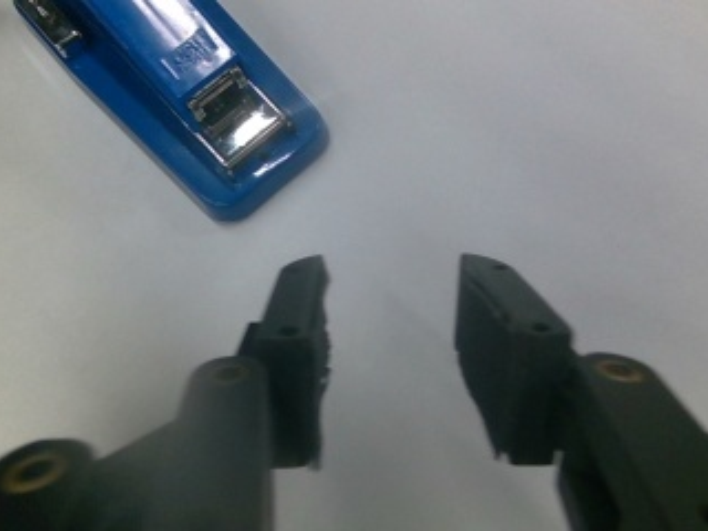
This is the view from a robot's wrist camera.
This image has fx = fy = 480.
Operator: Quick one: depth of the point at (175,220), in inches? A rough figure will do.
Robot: 6 inches
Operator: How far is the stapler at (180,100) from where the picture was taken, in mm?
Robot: 138 millimetres
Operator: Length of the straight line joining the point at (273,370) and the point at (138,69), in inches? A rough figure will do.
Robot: 5 inches
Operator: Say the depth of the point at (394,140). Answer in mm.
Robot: 162 millimetres
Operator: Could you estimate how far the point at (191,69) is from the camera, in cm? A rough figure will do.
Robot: 14 centimetres
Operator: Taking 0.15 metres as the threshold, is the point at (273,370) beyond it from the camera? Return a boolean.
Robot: False
